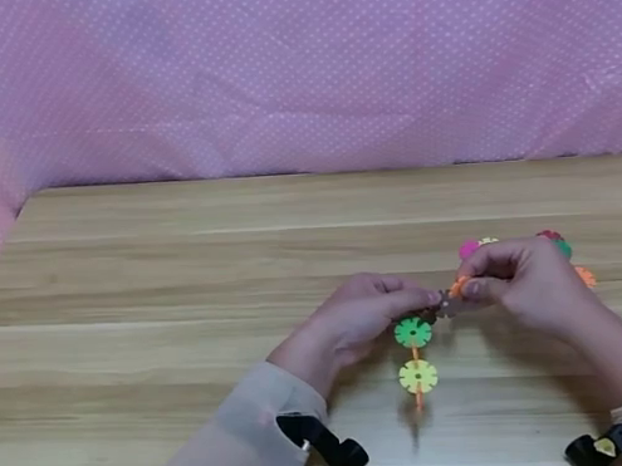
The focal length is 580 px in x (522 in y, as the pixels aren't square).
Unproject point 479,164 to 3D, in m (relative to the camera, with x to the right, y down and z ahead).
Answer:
(0.225, -0.101, 0.777)

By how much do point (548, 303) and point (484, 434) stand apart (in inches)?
6.02

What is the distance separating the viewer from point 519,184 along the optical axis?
2.416 ft

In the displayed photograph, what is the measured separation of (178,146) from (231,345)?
1.044ft

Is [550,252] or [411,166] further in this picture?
[411,166]

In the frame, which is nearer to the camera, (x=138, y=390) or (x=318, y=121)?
(x=138, y=390)

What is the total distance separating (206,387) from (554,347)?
1.142 ft

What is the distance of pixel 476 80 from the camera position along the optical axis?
2.124 feet

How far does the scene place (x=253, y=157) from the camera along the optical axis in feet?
2.593

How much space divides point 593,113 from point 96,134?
61.8 cm

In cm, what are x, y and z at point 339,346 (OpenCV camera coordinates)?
(2.5, 11.0, 51.2)

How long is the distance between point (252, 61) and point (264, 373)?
1.306 feet

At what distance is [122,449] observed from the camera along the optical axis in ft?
1.838

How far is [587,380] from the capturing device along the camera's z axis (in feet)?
1.839

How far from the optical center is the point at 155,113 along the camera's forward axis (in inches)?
28.81

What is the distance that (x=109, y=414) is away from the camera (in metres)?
0.585

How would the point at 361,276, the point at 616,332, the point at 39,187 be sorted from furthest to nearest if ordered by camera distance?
the point at 39,187 → the point at 361,276 → the point at 616,332

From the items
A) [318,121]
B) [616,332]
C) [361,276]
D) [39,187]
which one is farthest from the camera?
[39,187]

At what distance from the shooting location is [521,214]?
69.7 centimetres

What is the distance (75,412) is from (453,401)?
376mm

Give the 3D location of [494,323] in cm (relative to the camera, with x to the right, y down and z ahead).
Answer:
(18.8, 10.4, 60.4)

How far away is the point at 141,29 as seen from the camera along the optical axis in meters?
0.637

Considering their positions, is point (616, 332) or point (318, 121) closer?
point (616, 332)
